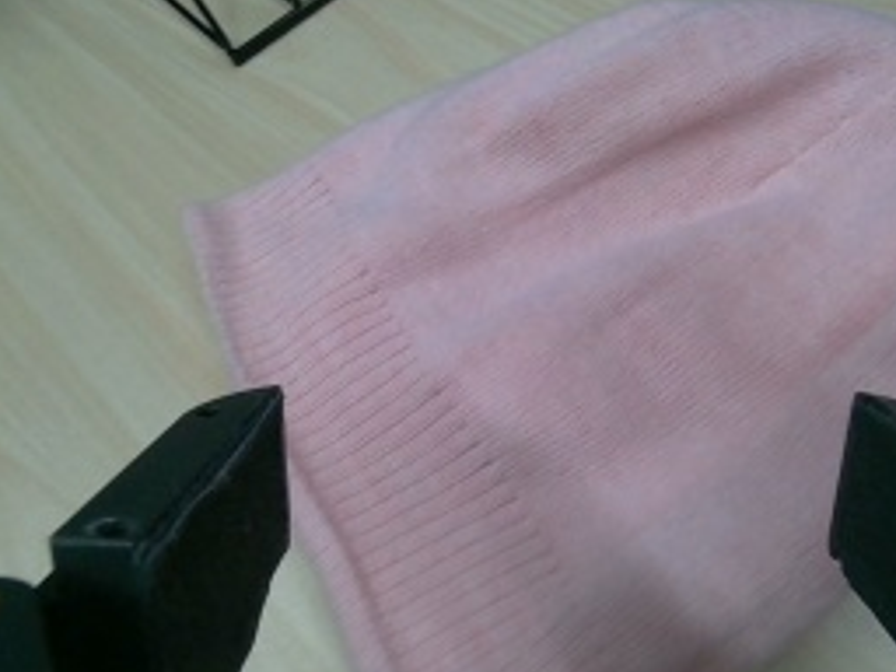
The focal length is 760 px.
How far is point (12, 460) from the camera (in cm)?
23.0
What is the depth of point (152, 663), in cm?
6.5
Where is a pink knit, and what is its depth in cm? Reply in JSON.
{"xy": [572, 292], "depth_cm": 19.5}
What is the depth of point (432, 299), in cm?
20.4
